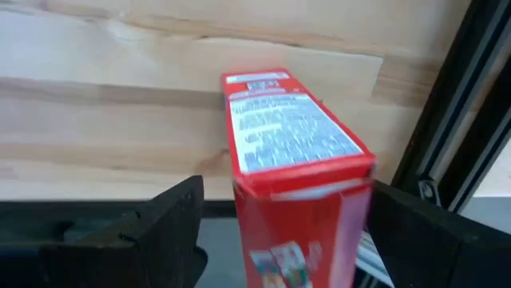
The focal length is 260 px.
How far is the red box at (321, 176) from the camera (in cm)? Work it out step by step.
Actual size ≈ 4.2 cm
Edges: (234, 186), (370, 172)
Apparent size = √((370 - 234)² + (186 - 172)²) = 137 px
Depth = focal length · actual size / apparent size = 260 · 4.2 / 137 = 8.0 cm
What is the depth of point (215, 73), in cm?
17.0
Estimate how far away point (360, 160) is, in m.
0.078
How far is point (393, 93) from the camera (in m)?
0.195
